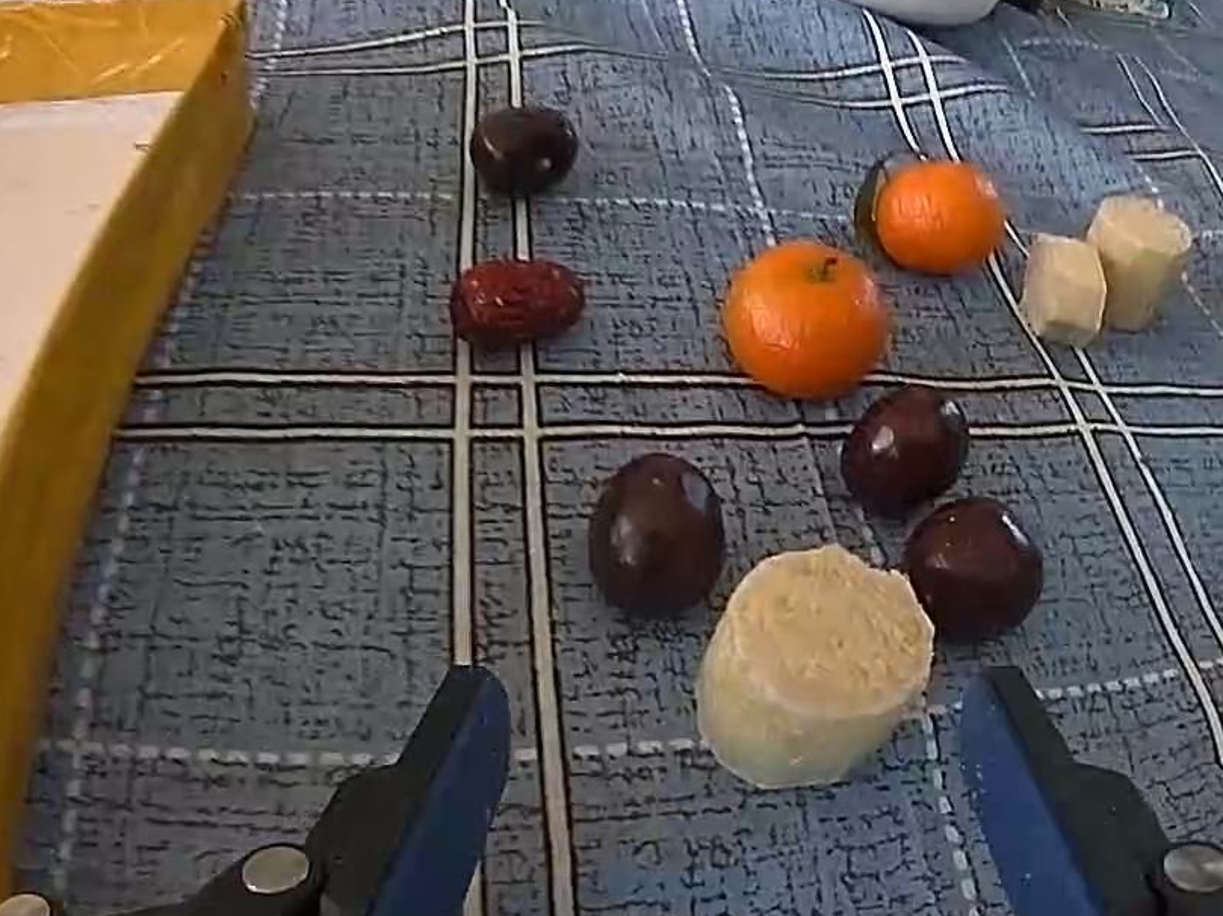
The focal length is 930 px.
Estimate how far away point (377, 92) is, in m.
0.266
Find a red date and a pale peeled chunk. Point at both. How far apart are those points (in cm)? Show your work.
Red date: at (516, 301), depth ~ 19.9 cm
Pale peeled chunk: at (814, 659), depth ~ 13.9 cm
Difference across the image ~ 8.8 cm
Depth difference = 19.9 - 13.9 = 6.0 cm
Distance = sqrt(difference across the image**2 + depth difference**2) = sqrt(8.8**2 + 6.0**2) = 10.7 cm
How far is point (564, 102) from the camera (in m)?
0.279
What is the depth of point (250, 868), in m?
0.069
